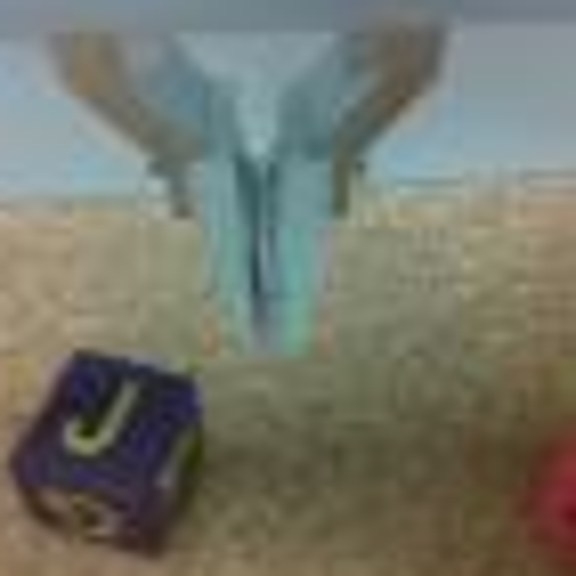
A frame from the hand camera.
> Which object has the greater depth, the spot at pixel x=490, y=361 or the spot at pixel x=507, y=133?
The spot at pixel x=507, y=133
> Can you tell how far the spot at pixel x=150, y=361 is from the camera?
25.3 cm
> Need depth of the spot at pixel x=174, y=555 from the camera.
21.6 cm
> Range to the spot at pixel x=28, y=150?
28.6 cm
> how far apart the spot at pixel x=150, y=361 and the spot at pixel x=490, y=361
10.1 cm
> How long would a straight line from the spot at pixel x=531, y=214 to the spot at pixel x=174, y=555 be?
16.5 cm
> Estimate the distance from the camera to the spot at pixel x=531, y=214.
29.3 cm
